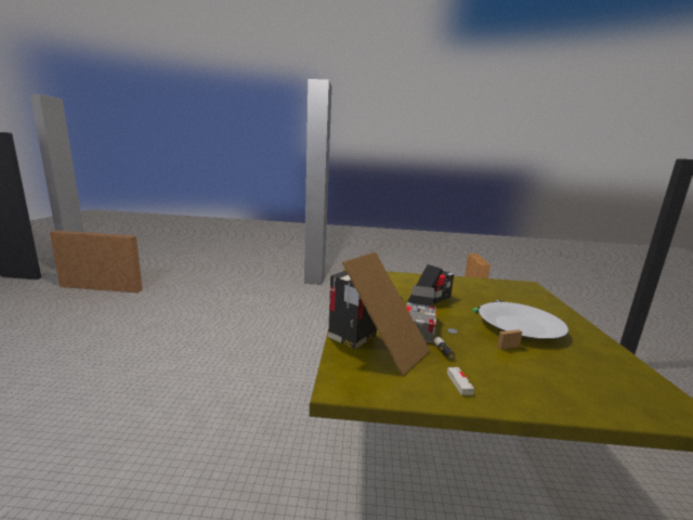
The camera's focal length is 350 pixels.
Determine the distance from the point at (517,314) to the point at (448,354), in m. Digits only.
0.342

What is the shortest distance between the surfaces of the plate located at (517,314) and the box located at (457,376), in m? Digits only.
0.211

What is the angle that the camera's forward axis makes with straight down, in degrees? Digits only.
74

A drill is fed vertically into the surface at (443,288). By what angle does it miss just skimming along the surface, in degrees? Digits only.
0

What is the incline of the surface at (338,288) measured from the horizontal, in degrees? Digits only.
90

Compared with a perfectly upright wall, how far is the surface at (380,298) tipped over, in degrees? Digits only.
40

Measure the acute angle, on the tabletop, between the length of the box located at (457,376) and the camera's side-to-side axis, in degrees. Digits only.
83

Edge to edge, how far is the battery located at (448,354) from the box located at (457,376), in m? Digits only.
0.044

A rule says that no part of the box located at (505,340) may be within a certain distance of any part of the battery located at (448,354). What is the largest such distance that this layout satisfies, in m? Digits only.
0.123

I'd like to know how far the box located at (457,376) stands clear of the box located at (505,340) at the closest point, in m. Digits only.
0.159

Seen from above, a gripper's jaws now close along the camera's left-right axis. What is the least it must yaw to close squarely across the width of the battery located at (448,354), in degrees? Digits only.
13

